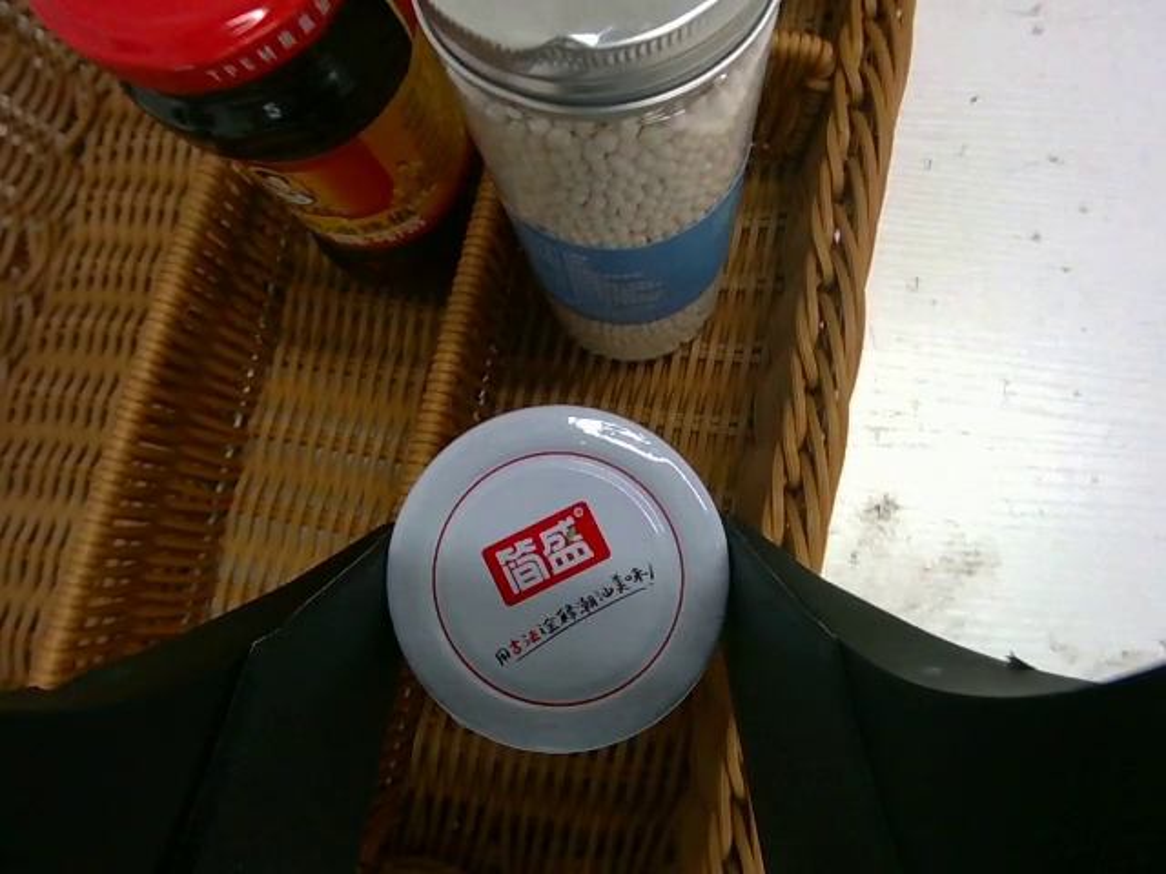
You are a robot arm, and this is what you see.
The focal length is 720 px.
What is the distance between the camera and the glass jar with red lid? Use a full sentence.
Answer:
The glass jar with red lid is at a depth of 0.148 m.
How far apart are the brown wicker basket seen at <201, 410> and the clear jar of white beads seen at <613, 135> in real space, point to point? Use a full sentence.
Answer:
Taking depth into account, the brown wicker basket seen at <201, 410> and the clear jar of white beads seen at <613, 135> are 0.171 m apart.
